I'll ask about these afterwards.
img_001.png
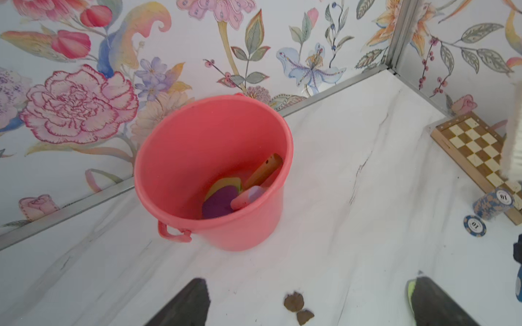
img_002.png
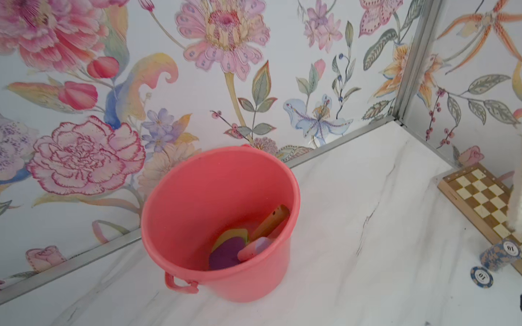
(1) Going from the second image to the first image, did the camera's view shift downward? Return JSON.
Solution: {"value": "yes"}
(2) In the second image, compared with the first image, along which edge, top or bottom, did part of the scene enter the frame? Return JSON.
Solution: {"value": "top"}
